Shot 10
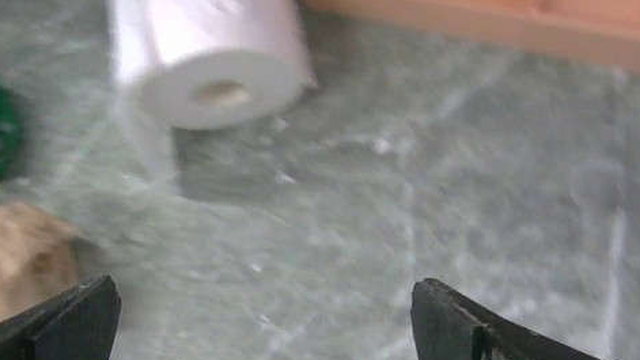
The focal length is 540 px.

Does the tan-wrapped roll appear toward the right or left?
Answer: left
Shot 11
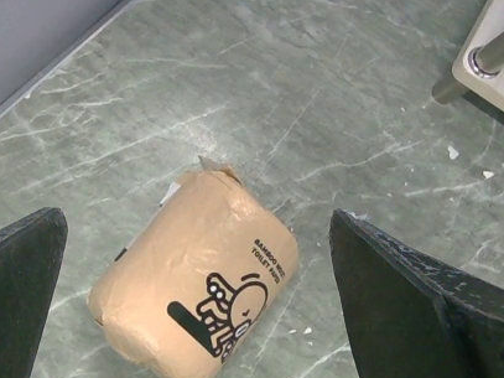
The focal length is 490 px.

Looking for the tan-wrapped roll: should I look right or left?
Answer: left
